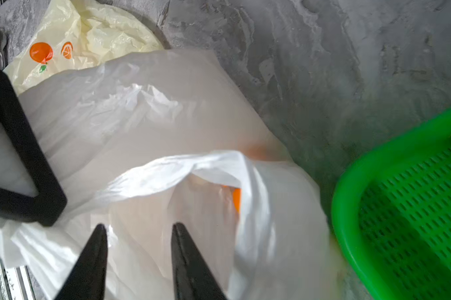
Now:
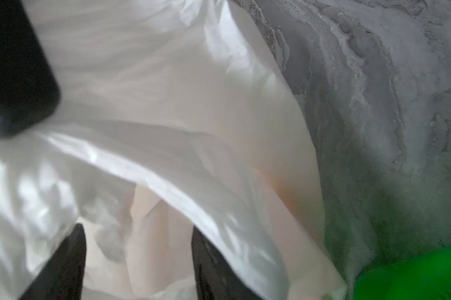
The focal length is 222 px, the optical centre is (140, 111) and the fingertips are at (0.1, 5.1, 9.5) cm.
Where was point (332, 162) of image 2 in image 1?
[304, 106]
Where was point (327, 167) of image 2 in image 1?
[300, 112]
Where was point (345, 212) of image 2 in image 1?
[319, 144]
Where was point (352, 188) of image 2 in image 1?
[323, 124]
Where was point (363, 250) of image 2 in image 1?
[339, 171]
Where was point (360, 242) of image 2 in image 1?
[336, 165]
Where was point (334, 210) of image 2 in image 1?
[311, 144]
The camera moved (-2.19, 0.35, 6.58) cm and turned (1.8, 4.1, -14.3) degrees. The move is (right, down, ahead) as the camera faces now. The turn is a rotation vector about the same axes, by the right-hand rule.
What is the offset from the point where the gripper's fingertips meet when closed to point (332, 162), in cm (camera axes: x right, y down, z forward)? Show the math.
Same point in image 1: (304, 106)
Lens distortion: small
With the camera's turn undone = (304, 106) rotated by (-1.8, -4.1, 14.3) degrees = (277, 150)
Shift in x = 277 - 332 = -55 px
Pixels from centre = 277 - 140 = 137 px
Depth = (focal length * move right - pixels from centre * move ahead) / shift = (222 * (-2.19) - 137 * 6.58) / (-55) = (-486.18 - 901.46) / (-55) = -1387.64 / (-55) = 25.2 cm
Right of the camera ≈ 21.9 cm
Down from the camera ≈ 5.4 cm
From the fingertips = (right, down, depth) - fingertips = (21.9, 5.4, 25.2) - (0.1, 5.1, 9.5) = (21.8, 0.3, 15.7) cm
Would closing now pinch that exact spot? no
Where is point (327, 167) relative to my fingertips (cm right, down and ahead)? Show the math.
Same point in image 1: (300, 112)
Lens distortion: small
With the camera's turn undone = (300, 112) rotated by (-1.8, -4.1, 14.3) degrees = (272, 155)
Shift in x = 272 - 327 = -55 px
Pixels from centre = 272 - 140 = 132 px
Depth = (focal length * move right - pixels from centre * move ahead) / shift = (222 * (-2.19) - 132 * 6.58) / (-55) = (-486.18 - 868.56) / (-55) = -1354.74 / (-55) = 24.6 cm
Right of the camera ≈ 20.8 cm
Down from the camera ≈ 5.8 cm
From the fingertips = (right, down, depth) - fingertips = (20.8, 5.8, 24.6) - (0.1, 5.1, 9.5) = (20.7, 0.7, 15.1) cm
Would closing now pinch that exact spot? no
